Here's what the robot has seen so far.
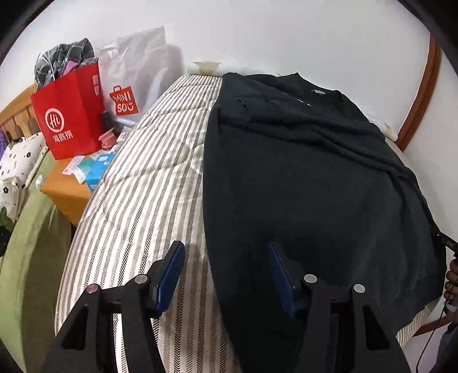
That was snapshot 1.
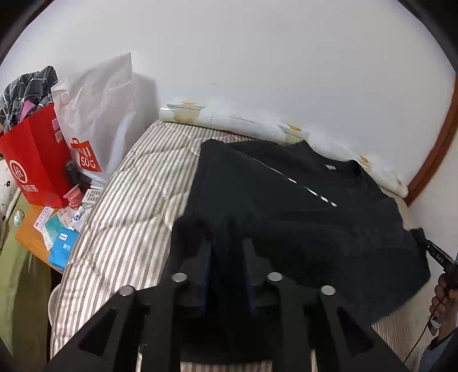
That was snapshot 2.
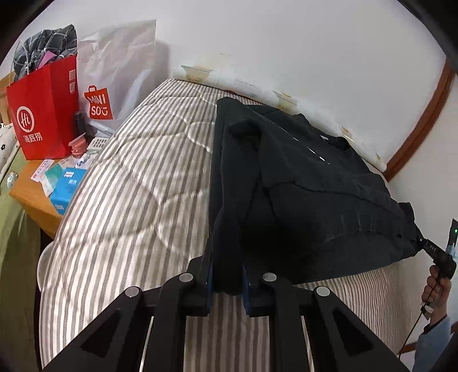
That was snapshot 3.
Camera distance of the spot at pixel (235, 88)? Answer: 379 millimetres.
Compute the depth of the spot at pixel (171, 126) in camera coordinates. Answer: 238 millimetres.
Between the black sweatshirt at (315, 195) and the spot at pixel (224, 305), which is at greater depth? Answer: The black sweatshirt at (315, 195).
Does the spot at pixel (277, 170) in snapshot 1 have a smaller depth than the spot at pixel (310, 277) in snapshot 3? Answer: No.
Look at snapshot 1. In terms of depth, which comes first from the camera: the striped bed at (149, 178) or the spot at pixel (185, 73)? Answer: The striped bed at (149, 178).
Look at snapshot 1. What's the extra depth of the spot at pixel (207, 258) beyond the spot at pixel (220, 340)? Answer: 37 millimetres.
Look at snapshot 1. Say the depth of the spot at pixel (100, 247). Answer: 115 millimetres.
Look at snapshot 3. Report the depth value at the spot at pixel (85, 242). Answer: 112 millimetres.
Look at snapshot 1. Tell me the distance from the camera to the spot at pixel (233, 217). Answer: 144 millimetres.
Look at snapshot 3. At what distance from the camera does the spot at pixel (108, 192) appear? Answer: 147 millimetres.
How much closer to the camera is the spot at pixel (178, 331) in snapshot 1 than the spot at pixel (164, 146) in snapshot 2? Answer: 201 millimetres.
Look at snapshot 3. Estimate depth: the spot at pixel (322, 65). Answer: 318 millimetres.
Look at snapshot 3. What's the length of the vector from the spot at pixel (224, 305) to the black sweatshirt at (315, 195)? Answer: 134 millimetres.
